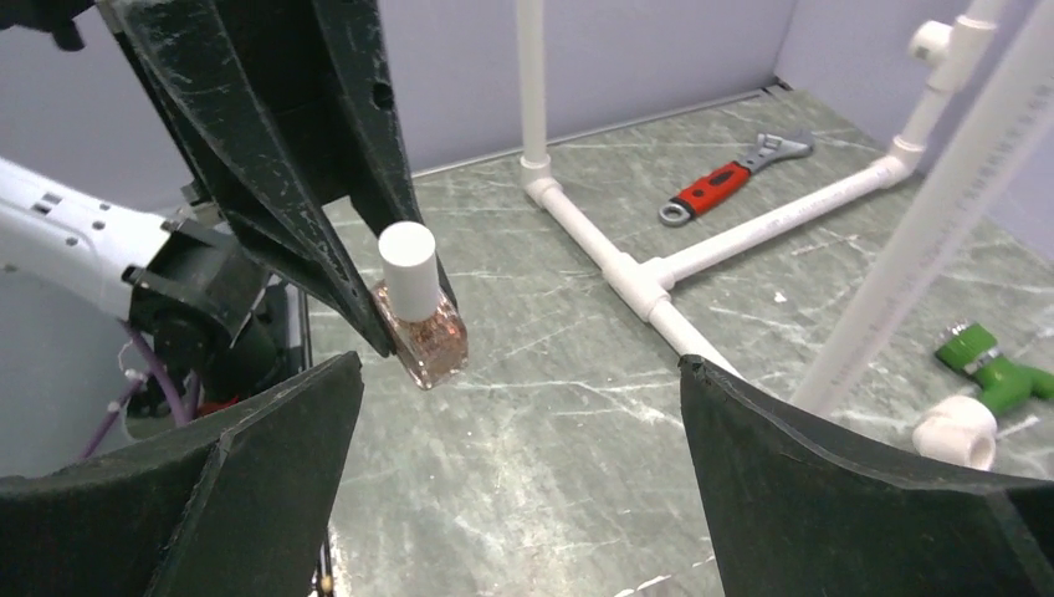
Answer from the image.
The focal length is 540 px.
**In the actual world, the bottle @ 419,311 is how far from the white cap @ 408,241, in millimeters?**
24 mm

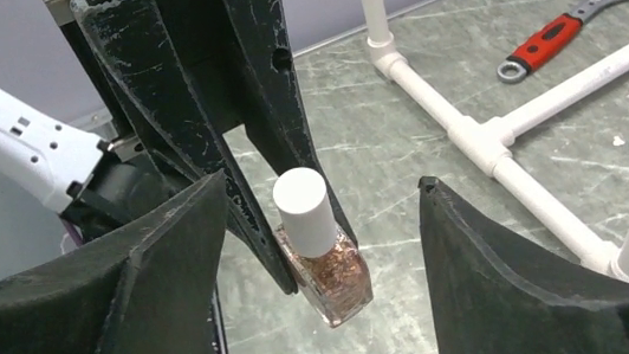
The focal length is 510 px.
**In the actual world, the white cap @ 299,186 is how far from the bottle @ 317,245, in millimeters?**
24 mm

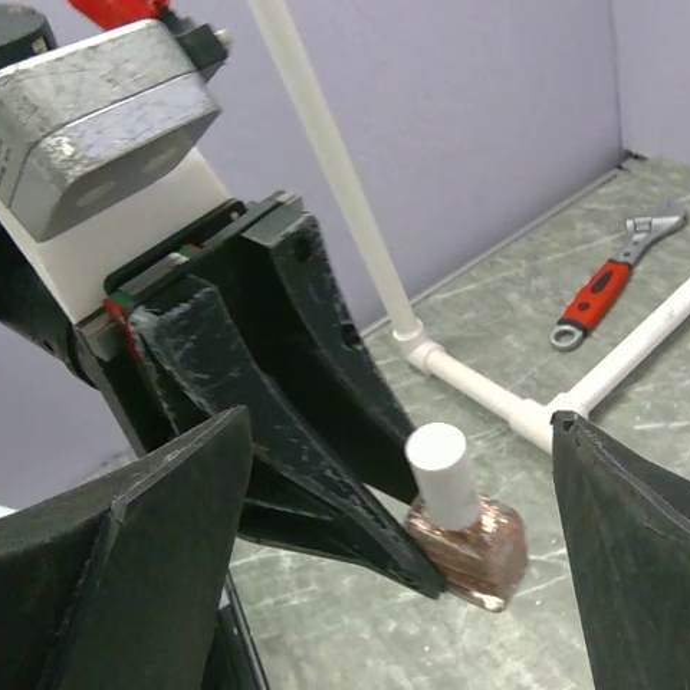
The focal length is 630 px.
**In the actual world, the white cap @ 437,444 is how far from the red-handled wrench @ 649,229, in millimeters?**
620 mm

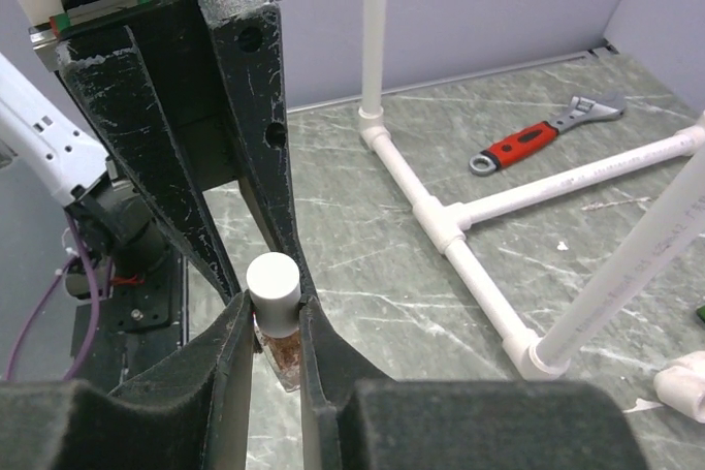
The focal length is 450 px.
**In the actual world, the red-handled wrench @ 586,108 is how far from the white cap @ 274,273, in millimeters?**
667 mm

